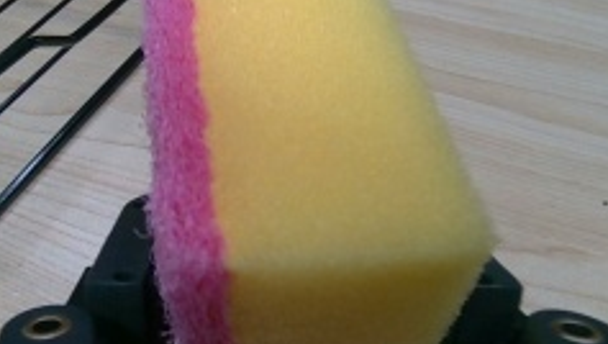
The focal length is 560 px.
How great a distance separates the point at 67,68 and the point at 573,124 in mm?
198

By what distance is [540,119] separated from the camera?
21.9 centimetres

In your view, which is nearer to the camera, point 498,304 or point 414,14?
point 498,304

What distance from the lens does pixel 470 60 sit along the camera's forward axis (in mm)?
239

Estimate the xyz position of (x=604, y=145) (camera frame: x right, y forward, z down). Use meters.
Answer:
(0.104, 0.212, -0.009)

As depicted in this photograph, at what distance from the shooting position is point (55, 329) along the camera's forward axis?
0.068 m

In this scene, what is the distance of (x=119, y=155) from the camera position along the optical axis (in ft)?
0.648

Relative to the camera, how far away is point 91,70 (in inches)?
8.95

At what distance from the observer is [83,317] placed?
7.0 centimetres

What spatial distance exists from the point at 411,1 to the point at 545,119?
0.276 ft

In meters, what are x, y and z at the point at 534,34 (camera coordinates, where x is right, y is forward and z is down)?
(0.095, 0.252, -0.057)

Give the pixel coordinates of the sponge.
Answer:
(306,168)

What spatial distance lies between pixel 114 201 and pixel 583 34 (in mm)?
203

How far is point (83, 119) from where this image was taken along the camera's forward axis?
207mm

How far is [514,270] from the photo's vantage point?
6.89 inches

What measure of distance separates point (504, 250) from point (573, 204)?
0.105 ft

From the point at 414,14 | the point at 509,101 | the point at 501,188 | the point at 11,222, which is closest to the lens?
the point at 11,222

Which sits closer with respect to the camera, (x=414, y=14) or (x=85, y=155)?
(x=85, y=155)
